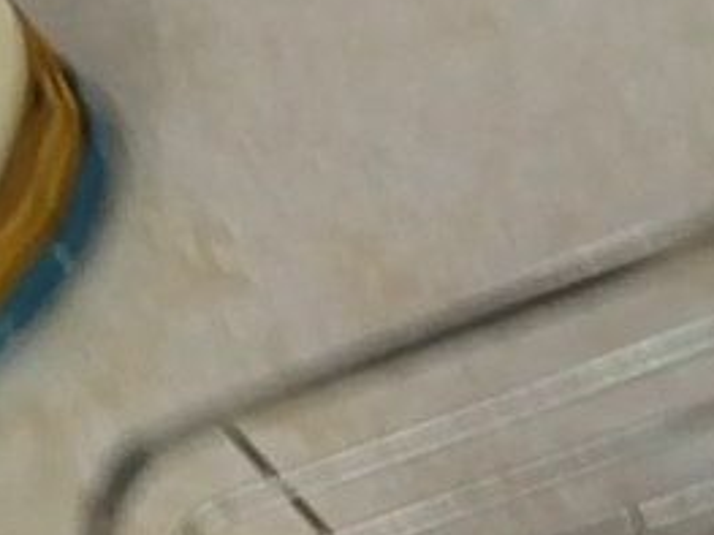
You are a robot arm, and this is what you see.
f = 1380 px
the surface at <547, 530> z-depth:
402 millimetres
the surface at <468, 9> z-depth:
550 millimetres
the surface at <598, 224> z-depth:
457 millimetres
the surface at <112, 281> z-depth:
562 millimetres
